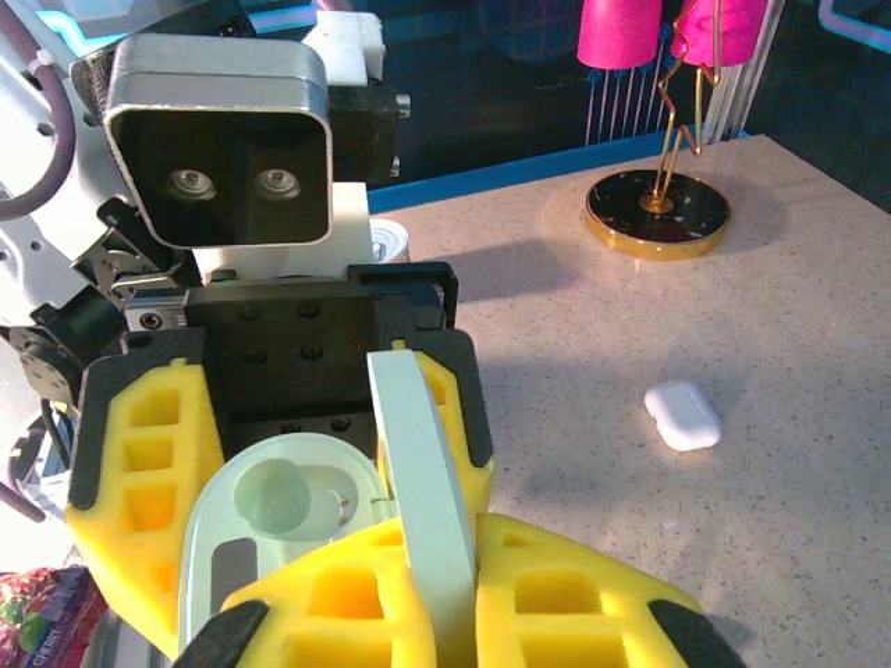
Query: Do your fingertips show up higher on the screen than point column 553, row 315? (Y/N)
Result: N
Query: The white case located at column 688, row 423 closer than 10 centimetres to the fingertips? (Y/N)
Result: N
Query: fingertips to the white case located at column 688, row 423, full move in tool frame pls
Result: right 17.7 centimetres; down 16.3 centimetres; forward 26.8 centimetres
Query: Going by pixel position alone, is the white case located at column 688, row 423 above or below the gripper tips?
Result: above
